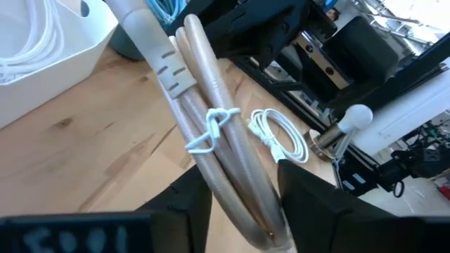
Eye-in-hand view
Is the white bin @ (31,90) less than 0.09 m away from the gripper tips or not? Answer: no
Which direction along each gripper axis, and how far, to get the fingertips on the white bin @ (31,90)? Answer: left 0.172 m, then up 0.021 m, then forward 0.089 m
